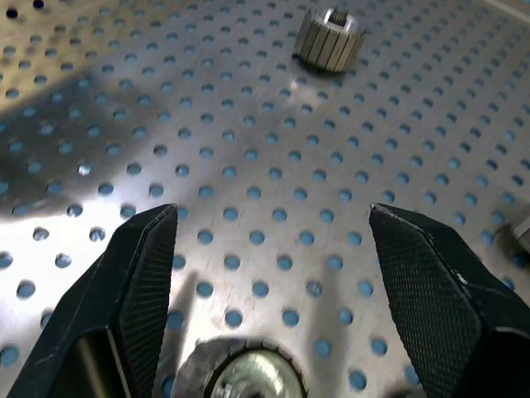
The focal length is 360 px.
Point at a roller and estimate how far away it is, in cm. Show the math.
Position in the image: (332, 39)
Endpoints: (316, 68), (342, 10)
Size in the image = sqrt((342 - 316)^2 + (68 - 10)^2) = 64 px
True size ≈ 3.5 cm
Depth = focal length * true size / size in the image = 360 * 3.5 / 64 = 19.7 cm
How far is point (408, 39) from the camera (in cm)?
24.9
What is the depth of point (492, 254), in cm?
16.1
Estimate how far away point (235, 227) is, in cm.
15.1
